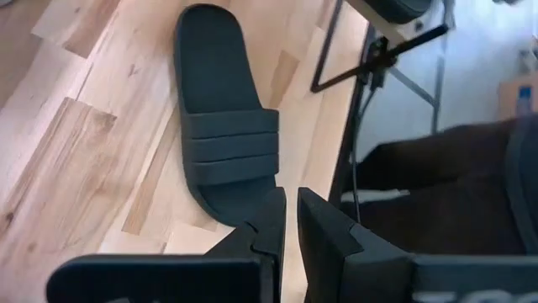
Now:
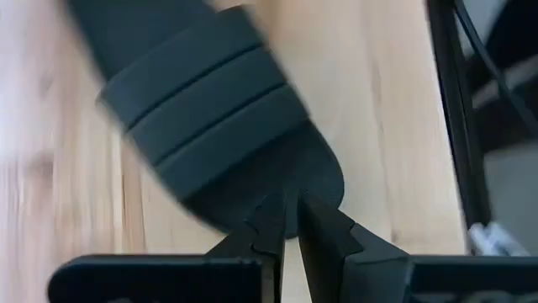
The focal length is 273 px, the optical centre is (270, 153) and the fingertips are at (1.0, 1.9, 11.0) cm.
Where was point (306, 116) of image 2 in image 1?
[276, 172]
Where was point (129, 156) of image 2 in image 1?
[165, 143]
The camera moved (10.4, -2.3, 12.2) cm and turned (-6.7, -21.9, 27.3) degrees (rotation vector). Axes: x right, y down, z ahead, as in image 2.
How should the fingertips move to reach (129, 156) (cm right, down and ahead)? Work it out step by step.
Same point in image 1: (165, 143)
Lens distortion: small
Corrected for the turn = (165, 143) rotated by (6.7, 21.9, -27.3) degrees = (270, 136)
Parallax in x = 270 - 129 = 141 px
Pixels from centre = 270 - 270 = 0 px
Depth = (focal length × move right - pixels from centre × move ahead) / parallax = (273 × 10.4 - 0 × 12.2) / 141 = (2839.2 - 0) / 141 = 2839.2 / 141 = 20.1 cm
Right of the camera = (x - centre x) × depth / focal length = (129 - 270) × 20.1 / 273 = -10.4 cm
Down from the camera = (y - centre y) × depth / focal length = (156 - 153) × 20.1 / 273 = 0.2 cm
Offset = (right, down, depth) - fingertips = (-10.4, 0.2, 20.1) - (1.0, 1.9, 11.0) = (-11.4, -1.7, 9.1) cm
Is that point where the fingertips would close? no
